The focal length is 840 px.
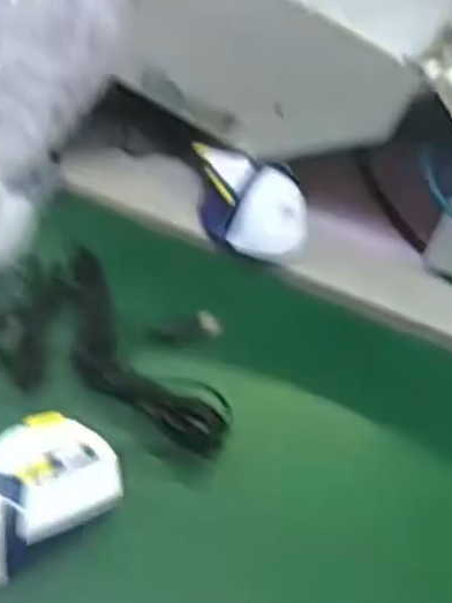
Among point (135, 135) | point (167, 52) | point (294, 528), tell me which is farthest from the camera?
point (135, 135)

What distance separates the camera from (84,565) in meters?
0.51

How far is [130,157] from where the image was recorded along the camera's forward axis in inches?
27.18

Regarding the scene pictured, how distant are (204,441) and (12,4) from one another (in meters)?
0.35

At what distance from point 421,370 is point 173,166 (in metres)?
0.27

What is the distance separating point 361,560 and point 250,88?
32.1cm

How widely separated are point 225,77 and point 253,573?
0.33 meters

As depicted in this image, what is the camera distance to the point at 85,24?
1.998ft

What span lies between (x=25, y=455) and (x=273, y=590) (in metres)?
0.19

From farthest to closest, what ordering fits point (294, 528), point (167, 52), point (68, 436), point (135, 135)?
point (135, 135) > point (167, 52) > point (294, 528) > point (68, 436)

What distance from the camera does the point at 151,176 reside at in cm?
68.9

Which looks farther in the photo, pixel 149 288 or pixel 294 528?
pixel 149 288

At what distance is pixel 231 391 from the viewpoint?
554 mm

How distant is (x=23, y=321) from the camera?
0.54m

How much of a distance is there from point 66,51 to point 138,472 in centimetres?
30.7

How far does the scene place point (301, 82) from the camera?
1.888 feet

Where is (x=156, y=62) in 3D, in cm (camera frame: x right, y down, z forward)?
(-5.1, -16.9, 61.7)

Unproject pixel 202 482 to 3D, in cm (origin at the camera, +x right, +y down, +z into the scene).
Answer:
(-1.5, 11.7, 53.9)

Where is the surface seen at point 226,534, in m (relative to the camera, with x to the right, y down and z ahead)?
(0.001, 0.151, 0.537)

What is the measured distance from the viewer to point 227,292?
734 millimetres

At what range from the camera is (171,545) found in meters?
0.53

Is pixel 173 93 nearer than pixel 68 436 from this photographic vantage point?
No

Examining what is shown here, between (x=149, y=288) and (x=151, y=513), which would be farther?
(x=149, y=288)
